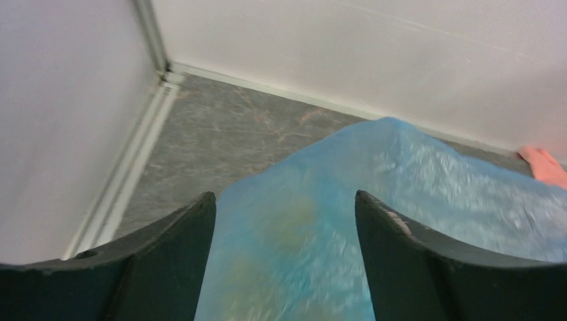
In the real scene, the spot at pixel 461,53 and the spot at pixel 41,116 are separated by 0.67 m, point to point.
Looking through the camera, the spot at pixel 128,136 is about 0.60 m away.
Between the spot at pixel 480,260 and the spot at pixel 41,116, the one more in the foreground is the spot at pixel 480,260.
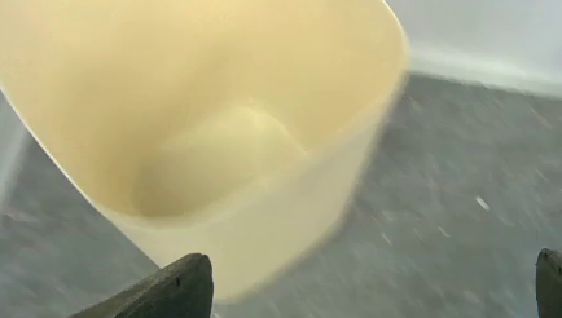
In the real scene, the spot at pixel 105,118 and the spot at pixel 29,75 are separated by 0.12 m, point to point.
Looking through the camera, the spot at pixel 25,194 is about 0.57 m away.
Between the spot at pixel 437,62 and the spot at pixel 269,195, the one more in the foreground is the spot at pixel 269,195.
